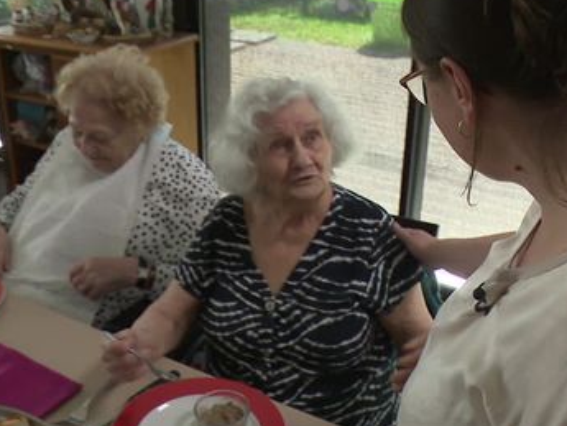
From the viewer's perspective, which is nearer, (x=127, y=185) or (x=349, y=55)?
(x=127, y=185)

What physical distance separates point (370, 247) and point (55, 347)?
65 centimetres

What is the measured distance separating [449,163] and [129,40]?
4.50ft

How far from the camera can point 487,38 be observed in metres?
0.68

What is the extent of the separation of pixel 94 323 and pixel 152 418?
2.29 feet

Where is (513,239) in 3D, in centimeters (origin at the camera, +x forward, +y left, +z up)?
(95, -31, -3)

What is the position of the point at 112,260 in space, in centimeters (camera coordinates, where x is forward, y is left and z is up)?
(172, 43, -12)

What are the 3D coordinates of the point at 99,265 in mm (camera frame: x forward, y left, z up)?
(1696, 452, -128)

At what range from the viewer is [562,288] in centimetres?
64

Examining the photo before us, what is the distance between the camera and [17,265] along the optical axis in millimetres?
1881

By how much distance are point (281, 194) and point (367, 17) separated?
4.49ft

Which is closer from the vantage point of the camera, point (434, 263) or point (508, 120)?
point (508, 120)

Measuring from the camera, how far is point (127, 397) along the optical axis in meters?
1.20

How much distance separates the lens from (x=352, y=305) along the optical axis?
138 centimetres

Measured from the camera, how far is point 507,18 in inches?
26.2

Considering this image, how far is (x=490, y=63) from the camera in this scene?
688 millimetres

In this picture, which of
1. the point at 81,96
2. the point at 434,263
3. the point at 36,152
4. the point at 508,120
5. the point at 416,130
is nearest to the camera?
the point at 508,120

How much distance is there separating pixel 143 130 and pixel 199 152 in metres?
1.35

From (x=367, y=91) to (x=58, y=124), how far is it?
1422 millimetres

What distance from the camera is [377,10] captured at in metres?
2.55

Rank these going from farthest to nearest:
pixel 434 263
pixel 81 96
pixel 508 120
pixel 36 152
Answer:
pixel 36 152, pixel 81 96, pixel 434 263, pixel 508 120

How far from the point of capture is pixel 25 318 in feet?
4.68

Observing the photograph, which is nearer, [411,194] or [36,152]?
[411,194]
